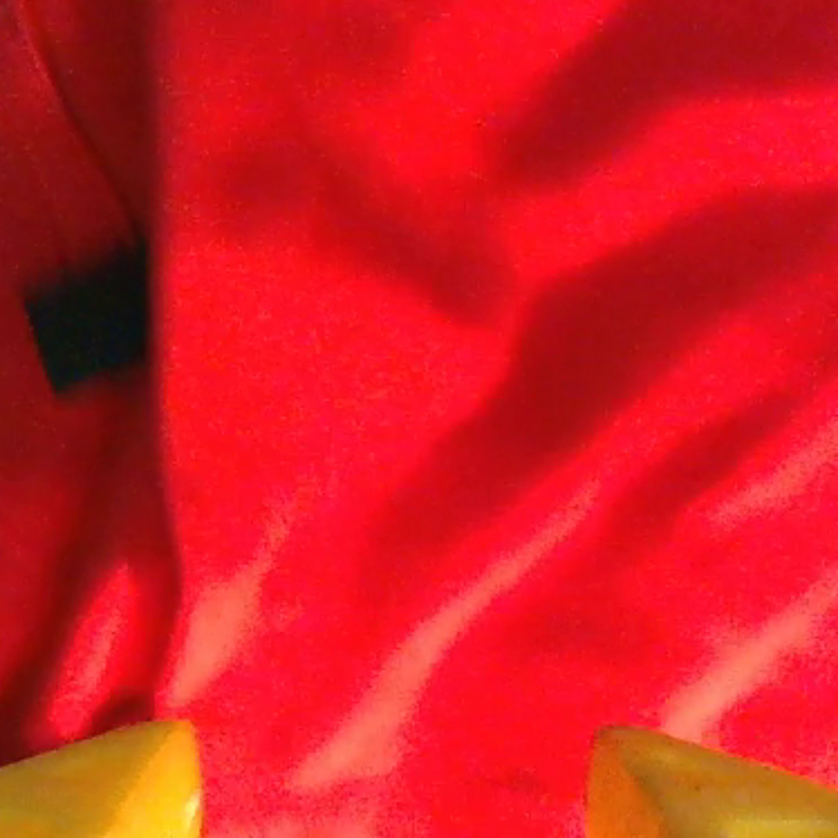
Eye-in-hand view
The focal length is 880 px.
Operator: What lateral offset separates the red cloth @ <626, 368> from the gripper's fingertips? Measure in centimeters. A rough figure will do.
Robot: Right by 3 centimeters.
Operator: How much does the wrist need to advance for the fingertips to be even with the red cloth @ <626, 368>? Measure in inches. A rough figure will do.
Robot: 2 inches.
